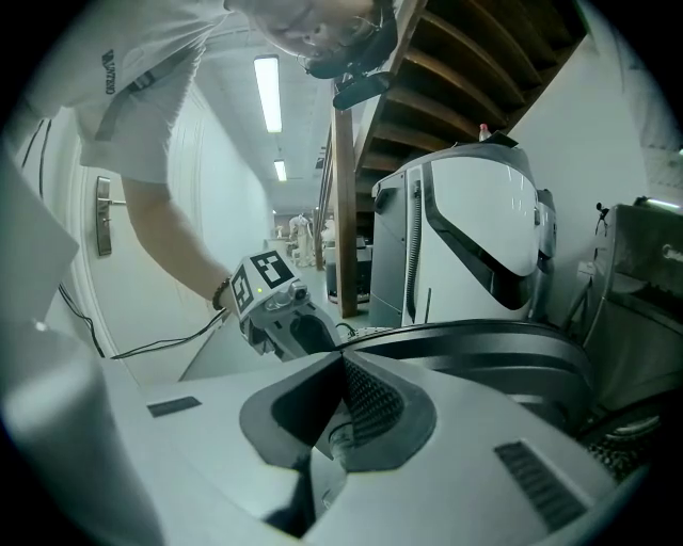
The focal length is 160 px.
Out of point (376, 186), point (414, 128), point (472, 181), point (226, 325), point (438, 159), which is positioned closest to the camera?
point (472, 181)

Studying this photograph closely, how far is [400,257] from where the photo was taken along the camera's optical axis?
616 mm

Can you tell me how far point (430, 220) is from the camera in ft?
1.541

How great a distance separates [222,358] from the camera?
1035mm

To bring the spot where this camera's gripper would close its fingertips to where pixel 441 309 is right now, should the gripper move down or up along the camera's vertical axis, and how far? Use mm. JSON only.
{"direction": "down", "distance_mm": 69}

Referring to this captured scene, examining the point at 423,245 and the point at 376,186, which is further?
the point at 376,186

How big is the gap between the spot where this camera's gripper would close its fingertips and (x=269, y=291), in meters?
0.122

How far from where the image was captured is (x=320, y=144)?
7.774 ft

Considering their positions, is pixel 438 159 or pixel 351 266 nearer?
pixel 438 159

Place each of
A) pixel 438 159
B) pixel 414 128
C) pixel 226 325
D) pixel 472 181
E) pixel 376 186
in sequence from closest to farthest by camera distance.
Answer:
pixel 472 181 → pixel 438 159 → pixel 376 186 → pixel 414 128 → pixel 226 325

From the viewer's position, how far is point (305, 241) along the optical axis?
11.149 ft

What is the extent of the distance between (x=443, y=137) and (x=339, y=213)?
3.703ft

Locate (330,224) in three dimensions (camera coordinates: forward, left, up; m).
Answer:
(1.725, 0.145, 0.514)

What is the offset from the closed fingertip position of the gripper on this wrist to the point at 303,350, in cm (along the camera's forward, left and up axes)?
(8.2, 4.3, -4.6)

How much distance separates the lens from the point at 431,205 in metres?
0.459

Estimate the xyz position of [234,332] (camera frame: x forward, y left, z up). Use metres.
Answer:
(1.407, 1.110, -0.619)

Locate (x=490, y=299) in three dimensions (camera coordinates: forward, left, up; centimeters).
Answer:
(34.5, -39.5, -7.5)

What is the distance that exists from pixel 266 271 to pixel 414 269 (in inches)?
19.43

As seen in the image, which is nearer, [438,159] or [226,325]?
[438,159]

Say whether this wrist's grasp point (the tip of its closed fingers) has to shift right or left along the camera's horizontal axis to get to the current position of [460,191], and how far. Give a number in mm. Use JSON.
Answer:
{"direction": "right", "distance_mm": 337}

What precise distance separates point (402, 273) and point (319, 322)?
464 mm

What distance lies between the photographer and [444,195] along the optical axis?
41.5 centimetres

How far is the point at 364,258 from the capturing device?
1.633 meters

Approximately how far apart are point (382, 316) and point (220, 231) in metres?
1.812

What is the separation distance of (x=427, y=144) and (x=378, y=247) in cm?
106.2

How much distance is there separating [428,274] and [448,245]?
11.6 centimetres

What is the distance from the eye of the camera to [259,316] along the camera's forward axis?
18.6 cm
